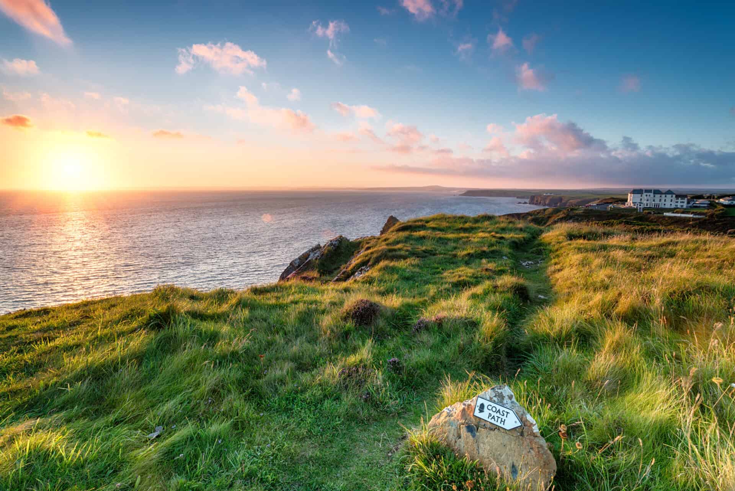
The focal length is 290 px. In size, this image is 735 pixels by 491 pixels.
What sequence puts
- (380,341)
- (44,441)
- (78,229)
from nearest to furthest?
(44,441) → (380,341) → (78,229)

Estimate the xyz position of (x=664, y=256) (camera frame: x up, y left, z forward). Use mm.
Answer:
(-432, -11354, 11188)

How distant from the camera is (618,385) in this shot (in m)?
4.20

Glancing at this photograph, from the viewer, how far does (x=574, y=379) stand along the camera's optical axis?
4367mm

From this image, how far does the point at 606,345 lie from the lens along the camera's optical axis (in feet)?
16.6

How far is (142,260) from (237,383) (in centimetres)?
4360

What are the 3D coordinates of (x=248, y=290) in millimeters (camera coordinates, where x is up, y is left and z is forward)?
(-1956, 5230, 12828)

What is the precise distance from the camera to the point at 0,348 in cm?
601

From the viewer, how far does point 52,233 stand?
6203cm

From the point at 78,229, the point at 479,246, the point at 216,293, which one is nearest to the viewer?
the point at 216,293

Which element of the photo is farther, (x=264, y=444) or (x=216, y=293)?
(x=216, y=293)

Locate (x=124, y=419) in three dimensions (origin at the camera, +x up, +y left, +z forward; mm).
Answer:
(-2307, 3233, 3887)

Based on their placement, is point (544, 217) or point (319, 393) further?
point (544, 217)

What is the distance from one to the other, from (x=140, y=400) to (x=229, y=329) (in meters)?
2.57

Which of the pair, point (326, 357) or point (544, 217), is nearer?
point (326, 357)

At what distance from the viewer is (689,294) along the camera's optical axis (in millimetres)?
6699

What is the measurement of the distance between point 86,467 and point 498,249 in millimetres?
18250

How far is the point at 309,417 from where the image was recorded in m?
4.25

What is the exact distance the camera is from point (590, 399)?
393 centimetres

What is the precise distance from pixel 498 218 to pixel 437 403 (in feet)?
89.9

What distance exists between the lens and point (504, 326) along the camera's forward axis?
6.42 m

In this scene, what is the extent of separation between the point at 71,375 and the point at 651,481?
24.2 feet

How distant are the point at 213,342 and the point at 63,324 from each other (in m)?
4.62
